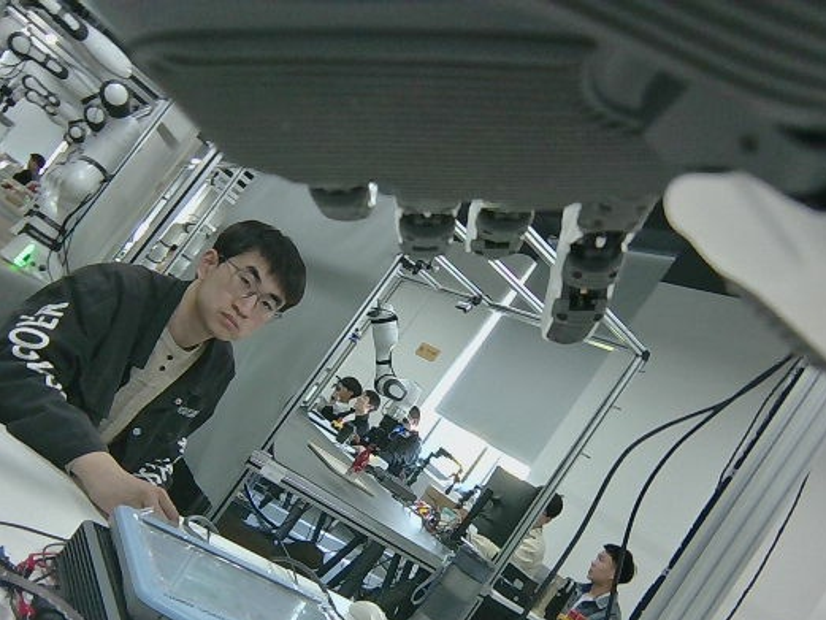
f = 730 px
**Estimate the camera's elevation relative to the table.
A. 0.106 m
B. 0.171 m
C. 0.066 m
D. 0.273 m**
D

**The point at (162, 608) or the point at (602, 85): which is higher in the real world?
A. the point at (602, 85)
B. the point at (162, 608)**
A

